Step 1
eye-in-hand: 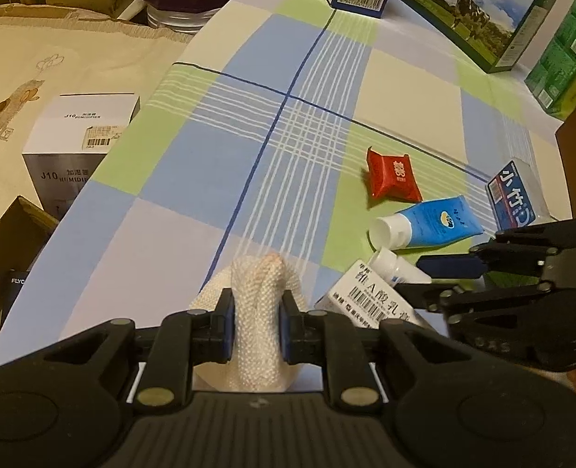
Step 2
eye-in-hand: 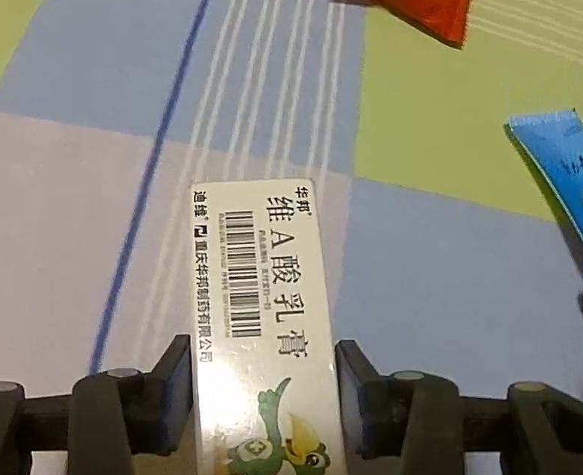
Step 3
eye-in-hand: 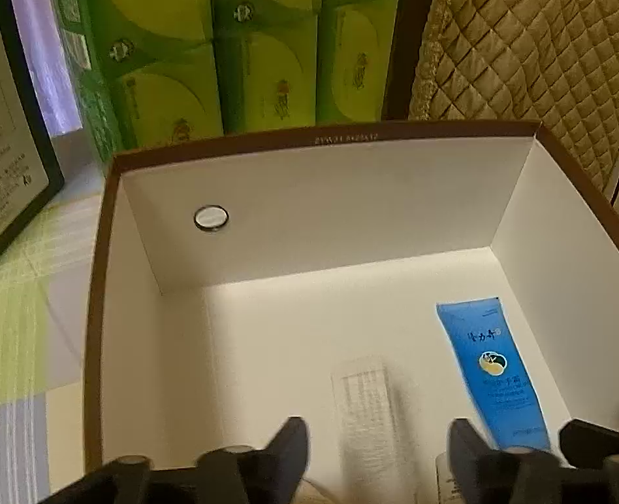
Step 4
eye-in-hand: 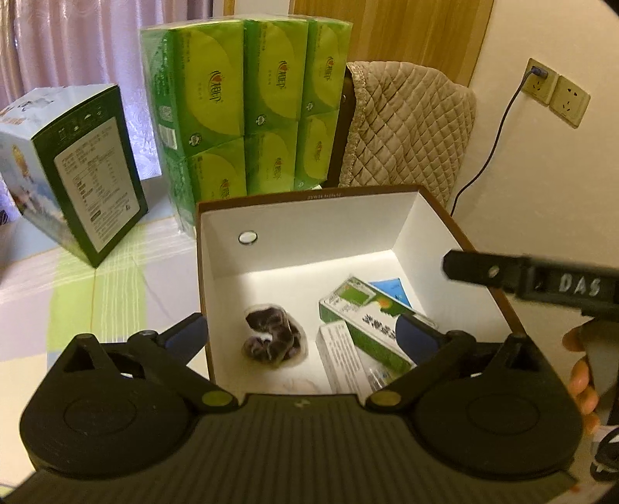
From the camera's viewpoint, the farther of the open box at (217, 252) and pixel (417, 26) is pixel (417, 26).
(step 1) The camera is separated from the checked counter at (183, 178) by 26.3 cm.
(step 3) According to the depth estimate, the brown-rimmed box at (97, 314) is 17.8 cm from the camera.
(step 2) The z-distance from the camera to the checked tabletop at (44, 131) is 19.4 cm.
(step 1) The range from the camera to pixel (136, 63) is 69.6 cm.
